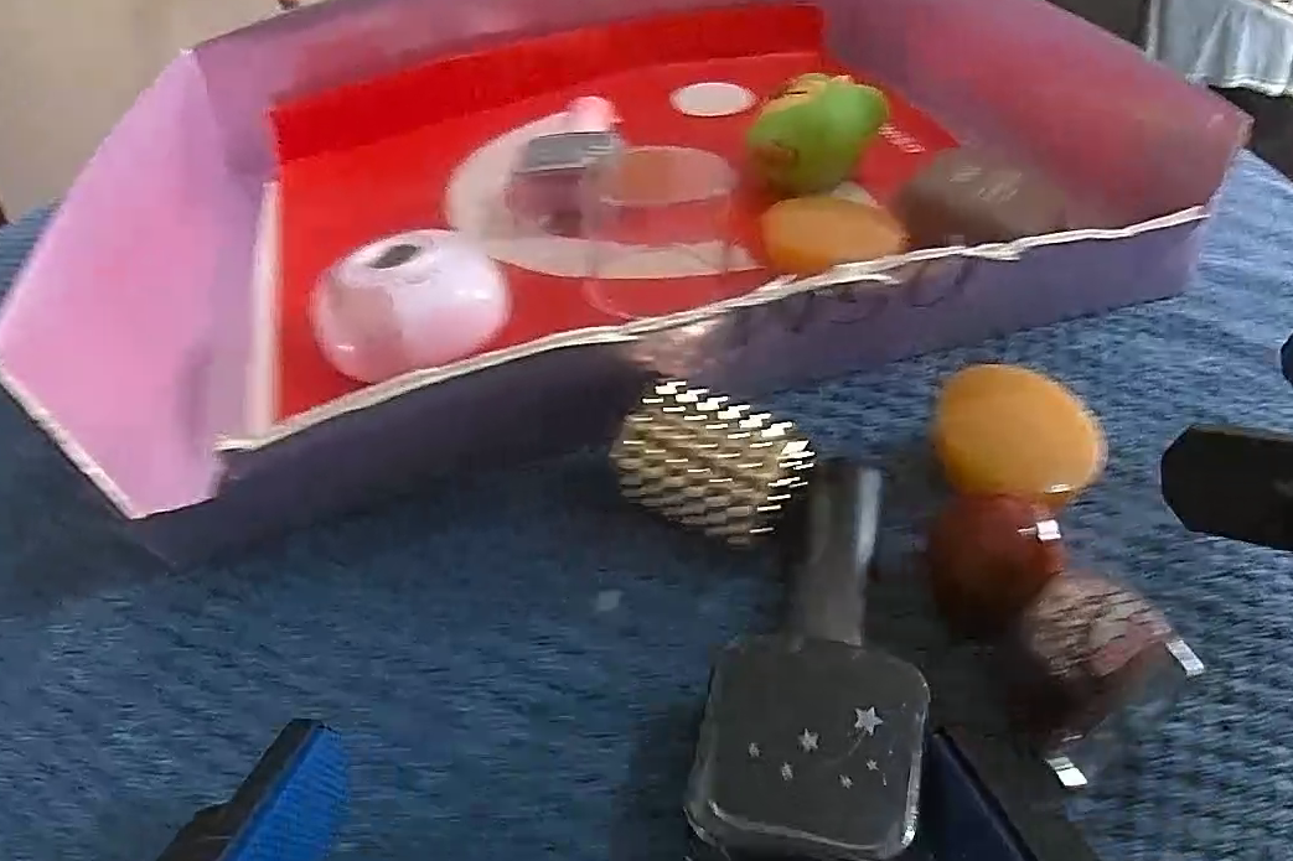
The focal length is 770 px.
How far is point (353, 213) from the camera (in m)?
0.24
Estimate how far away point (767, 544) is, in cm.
14.4
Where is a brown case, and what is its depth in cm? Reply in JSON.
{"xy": [983, 196], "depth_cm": 19.2}
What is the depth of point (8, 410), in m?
0.19
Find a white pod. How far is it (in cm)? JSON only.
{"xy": [405, 317], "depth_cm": 15.9}
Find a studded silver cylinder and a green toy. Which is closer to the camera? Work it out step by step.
Studded silver cylinder: pixel (708, 460), depth ≈ 13.5 cm
Green toy: pixel (813, 126), depth ≈ 20.6 cm
Comparison: 13.5 < 20.6
Answer: studded silver cylinder
